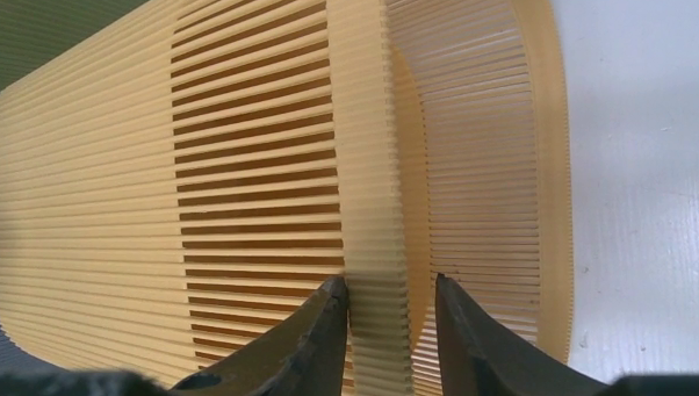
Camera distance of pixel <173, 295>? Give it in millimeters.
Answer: approx. 187 millimeters
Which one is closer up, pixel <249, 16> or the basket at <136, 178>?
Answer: pixel <249, 16>
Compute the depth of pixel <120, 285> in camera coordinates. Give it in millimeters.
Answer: approx. 210 millimeters
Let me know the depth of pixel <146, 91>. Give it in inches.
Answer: approx. 7.6 inches
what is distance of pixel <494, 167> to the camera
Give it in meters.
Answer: approx. 0.292 meters
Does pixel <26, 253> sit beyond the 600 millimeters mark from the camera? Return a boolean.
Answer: false
